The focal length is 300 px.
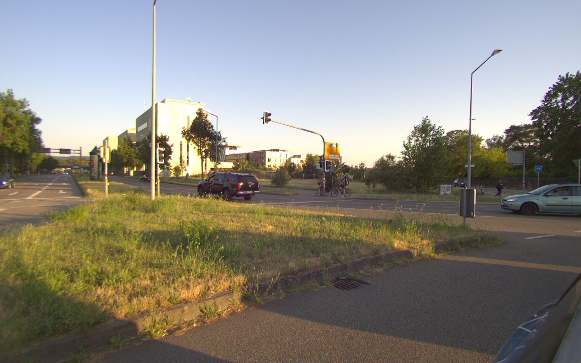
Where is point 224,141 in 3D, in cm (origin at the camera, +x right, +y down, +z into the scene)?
(-926, -523, 4448)

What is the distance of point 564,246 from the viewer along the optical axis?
6.80 m

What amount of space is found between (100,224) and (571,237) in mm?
11825

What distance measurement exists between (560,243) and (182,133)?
43566mm

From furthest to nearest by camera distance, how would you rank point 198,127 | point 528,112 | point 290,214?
1. point 528,112
2. point 198,127
3. point 290,214

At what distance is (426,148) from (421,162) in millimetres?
1562

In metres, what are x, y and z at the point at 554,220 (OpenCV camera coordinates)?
(10.09, 1.52, 11.30)

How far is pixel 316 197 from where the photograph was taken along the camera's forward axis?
80.6ft

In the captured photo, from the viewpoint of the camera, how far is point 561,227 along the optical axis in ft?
31.6

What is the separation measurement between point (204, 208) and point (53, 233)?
16.2 ft

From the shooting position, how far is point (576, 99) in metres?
47.2

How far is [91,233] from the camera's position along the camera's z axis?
6430mm

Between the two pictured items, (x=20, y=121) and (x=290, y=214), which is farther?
(x=20, y=121)

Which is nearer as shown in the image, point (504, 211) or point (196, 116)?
point (504, 211)

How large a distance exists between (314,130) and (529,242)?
63.6 ft

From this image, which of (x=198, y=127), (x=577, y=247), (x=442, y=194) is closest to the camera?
(x=577, y=247)

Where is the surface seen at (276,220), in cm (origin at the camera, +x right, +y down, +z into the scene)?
(-31, 117, 868)

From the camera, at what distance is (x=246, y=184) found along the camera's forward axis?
18.5m

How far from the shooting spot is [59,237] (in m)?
5.87

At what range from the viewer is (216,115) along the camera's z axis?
41505 millimetres

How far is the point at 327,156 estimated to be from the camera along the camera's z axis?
26199 mm

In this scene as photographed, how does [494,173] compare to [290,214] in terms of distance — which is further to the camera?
[494,173]

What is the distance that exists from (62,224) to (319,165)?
21.5 m
